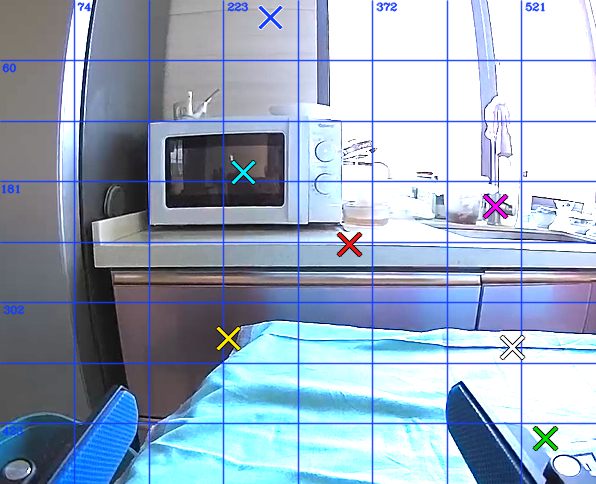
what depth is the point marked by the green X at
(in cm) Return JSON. {"result_cm": 23.9}
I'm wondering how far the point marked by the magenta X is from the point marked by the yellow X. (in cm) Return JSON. {"result_cm": 98.9}
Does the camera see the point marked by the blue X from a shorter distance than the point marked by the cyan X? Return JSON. {"result": false}
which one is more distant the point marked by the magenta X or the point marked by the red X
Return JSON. {"result": "point marked by the magenta X"}
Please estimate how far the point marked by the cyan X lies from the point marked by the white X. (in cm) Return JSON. {"result_cm": 65.2}
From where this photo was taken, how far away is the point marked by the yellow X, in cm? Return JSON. {"result_cm": 68.7}
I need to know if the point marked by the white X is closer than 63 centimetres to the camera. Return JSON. {"result": true}
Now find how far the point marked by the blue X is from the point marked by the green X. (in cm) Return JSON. {"result_cm": 132.7}
